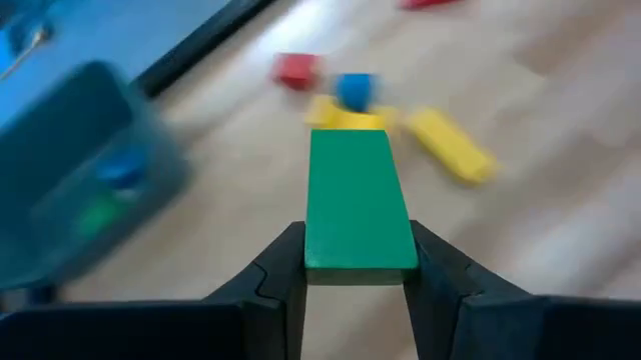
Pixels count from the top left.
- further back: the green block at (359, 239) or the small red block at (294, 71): The small red block.
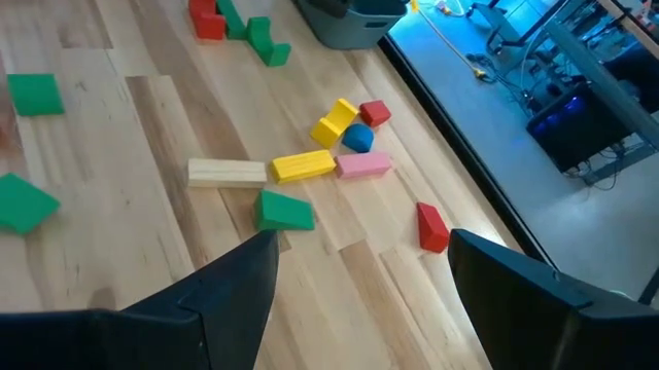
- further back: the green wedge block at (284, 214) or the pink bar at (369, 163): The pink bar.
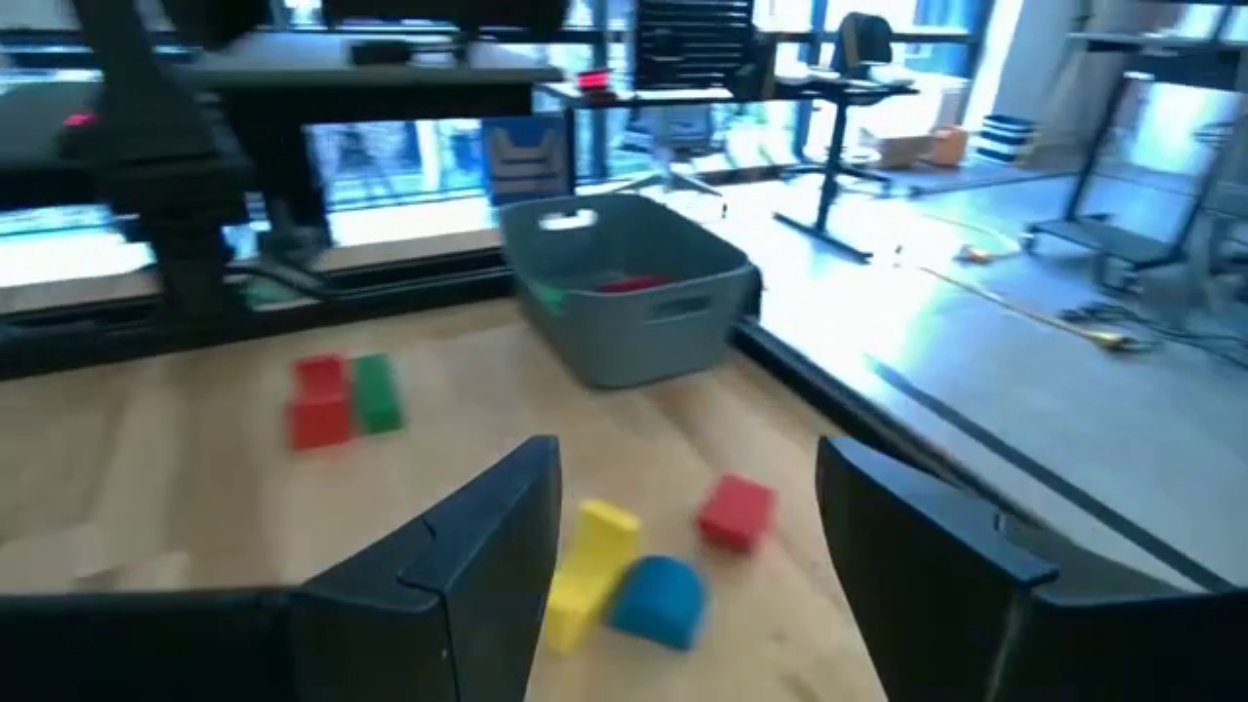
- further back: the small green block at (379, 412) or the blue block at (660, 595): The small green block.
